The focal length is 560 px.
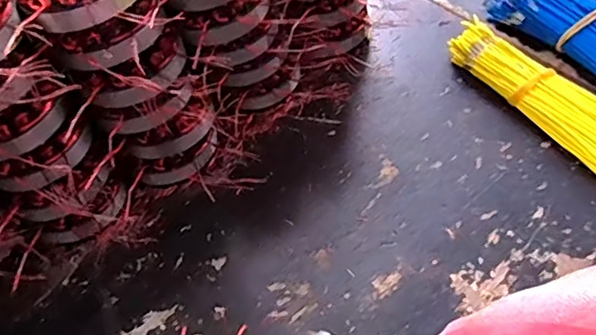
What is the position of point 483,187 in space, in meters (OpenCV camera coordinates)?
(0.148, 0.016, 0.462)

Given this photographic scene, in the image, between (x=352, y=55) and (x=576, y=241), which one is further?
(x=352, y=55)

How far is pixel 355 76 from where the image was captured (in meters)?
0.549

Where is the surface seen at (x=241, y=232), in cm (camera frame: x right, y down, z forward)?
(-4.6, 5.3, 45.8)

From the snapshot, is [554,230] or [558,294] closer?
[558,294]

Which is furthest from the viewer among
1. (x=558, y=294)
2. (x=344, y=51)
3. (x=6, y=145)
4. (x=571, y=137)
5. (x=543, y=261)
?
(x=344, y=51)

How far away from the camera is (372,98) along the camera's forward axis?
0.535m

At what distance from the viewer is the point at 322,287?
0.423 meters

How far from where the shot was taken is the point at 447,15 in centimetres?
58.6

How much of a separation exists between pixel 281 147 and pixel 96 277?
19.1 cm

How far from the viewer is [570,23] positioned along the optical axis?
52.8 centimetres

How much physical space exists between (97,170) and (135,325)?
0.394ft

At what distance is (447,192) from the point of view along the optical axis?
18.19 inches

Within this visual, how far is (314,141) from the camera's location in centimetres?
50.9

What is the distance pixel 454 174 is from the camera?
47.2 centimetres

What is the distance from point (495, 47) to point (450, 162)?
0.123m

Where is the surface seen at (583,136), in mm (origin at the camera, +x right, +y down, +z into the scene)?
(229, -25, 464)

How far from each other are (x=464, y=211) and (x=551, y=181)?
0.074 metres

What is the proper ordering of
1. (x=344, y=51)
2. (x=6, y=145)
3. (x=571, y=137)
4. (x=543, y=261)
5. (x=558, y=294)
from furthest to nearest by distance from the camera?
1. (x=344, y=51)
2. (x=571, y=137)
3. (x=543, y=261)
4. (x=6, y=145)
5. (x=558, y=294)

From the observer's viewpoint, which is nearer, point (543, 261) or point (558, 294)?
point (558, 294)

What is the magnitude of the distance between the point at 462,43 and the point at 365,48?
0.307 feet

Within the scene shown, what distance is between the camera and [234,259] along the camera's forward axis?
17.48 inches

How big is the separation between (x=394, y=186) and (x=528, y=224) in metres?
0.104
